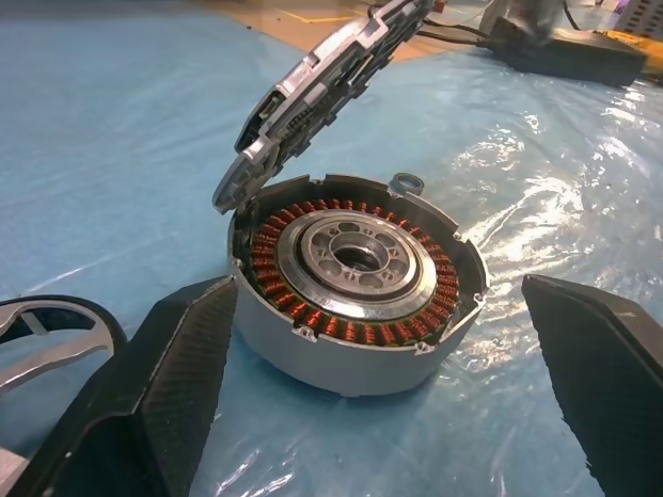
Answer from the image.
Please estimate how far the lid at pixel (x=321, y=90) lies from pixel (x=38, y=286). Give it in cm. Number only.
13.0
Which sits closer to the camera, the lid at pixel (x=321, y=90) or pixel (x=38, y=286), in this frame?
lid at pixel (x=321, y=90)
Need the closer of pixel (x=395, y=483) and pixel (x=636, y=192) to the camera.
pixel (x=395, y=483)
